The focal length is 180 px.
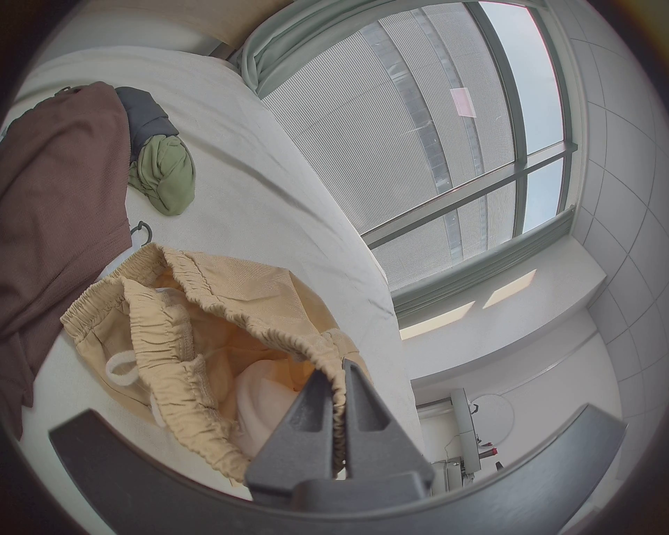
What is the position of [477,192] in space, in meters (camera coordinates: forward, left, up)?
(1.132, -1.139, 0.598)

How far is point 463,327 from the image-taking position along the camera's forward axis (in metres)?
1.653

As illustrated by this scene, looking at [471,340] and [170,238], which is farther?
[471,340]

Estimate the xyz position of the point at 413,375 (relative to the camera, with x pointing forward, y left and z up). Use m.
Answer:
(1.684, -0.863, -1.170)

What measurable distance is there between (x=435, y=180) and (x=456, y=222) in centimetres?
41.7

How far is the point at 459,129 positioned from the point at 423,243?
986 millimetres

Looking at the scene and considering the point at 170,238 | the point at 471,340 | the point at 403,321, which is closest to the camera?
the point at 170,238

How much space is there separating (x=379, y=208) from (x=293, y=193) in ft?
3.253

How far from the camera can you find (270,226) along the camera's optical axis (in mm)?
409

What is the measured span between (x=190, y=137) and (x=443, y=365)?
2339 millimetres

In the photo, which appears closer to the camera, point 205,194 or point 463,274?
point 205,194

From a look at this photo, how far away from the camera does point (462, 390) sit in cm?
152.1

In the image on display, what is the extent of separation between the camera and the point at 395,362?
2.705ft

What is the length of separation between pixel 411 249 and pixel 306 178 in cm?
115.1

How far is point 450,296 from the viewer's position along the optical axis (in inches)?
75.09

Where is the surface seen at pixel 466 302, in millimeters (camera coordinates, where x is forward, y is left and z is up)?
(1782, -1527, -401)

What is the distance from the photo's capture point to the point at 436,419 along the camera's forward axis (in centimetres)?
162.6

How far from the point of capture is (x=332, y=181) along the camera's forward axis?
123.5 cm

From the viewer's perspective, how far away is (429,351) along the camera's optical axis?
173.1 cm

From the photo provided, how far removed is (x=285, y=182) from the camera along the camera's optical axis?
570 mm

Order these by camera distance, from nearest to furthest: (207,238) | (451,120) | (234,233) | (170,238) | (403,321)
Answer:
1. (170,238)
2. (207,238)
3. (234,233)
4. (451,120)
5. (403,321)

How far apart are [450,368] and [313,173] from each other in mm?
2142

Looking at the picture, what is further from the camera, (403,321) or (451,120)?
(403,321)
